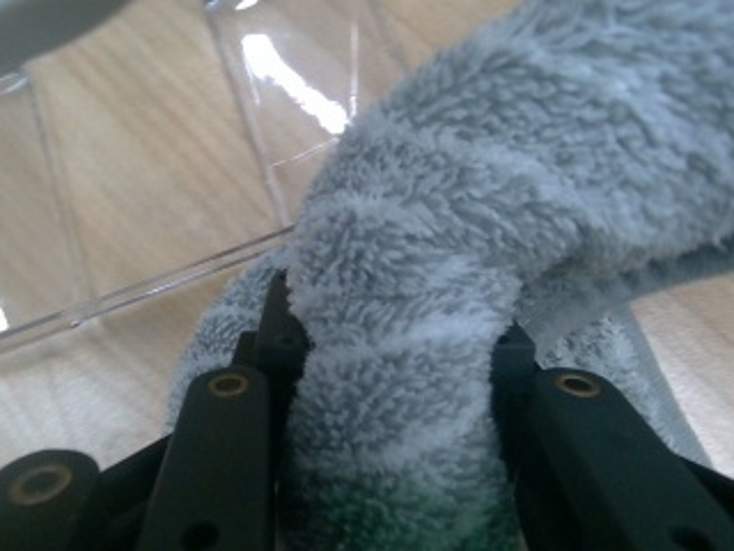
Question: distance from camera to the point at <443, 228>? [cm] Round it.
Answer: Estimated at 7 cm.

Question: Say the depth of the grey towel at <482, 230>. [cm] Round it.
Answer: It's roughly 7 cm from the lens.

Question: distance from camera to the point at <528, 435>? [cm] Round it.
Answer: 7 cm or so.

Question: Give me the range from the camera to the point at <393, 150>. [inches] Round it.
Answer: Maybe 3 in.

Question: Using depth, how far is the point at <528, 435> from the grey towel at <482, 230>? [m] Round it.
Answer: That's roughly 0.03 m.

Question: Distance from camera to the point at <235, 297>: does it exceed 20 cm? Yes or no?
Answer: no

